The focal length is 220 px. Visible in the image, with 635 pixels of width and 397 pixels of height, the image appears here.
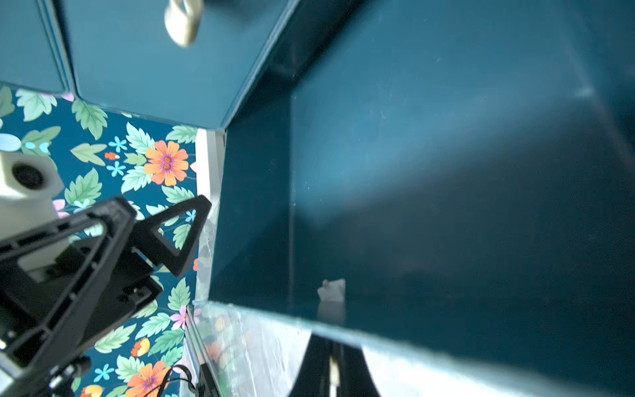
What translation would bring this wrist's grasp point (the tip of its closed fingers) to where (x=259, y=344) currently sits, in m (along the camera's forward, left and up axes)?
(0.173, 0.079, -0.118)

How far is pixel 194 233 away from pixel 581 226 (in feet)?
0.795

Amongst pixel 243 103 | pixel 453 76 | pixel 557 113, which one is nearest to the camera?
pixel 557 113

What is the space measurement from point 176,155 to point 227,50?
1.960 ft

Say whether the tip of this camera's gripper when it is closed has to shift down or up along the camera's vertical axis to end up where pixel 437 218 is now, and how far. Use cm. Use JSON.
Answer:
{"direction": "up", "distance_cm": 4.1}

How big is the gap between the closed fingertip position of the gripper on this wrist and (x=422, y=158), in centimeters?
7.9

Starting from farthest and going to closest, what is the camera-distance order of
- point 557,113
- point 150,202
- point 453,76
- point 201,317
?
point 150,202 > point 201,317 > point 453,76 > point 557,113

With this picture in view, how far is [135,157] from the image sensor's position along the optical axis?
0.540 meters

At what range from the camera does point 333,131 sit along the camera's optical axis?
143 mm

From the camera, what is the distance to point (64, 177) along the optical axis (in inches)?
18.49

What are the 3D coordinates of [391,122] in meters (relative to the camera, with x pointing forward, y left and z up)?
(0.112, -0.034, 0.034)

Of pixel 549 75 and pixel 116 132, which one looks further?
pixel 116 132

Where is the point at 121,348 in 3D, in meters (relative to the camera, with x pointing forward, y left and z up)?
(0.538, 0.493, -0.349)

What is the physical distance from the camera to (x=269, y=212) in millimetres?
159

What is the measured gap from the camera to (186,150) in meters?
0.604

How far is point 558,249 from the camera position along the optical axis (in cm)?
7.1

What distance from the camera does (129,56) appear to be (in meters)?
0.101

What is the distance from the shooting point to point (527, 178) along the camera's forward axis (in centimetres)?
7.5

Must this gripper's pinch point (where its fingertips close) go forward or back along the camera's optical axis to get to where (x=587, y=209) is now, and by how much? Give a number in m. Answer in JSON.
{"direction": "back", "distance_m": 0.029}

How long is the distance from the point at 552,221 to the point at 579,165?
17 mm

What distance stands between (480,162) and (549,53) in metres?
0.035

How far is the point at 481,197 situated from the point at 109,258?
179 millimetres

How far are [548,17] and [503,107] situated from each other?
26 mm

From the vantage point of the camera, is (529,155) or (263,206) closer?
(529,155)

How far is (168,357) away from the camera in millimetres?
601

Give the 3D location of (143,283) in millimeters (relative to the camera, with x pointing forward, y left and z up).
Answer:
(201, 164, -75)

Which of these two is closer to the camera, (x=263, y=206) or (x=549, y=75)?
(x=549, y=75)
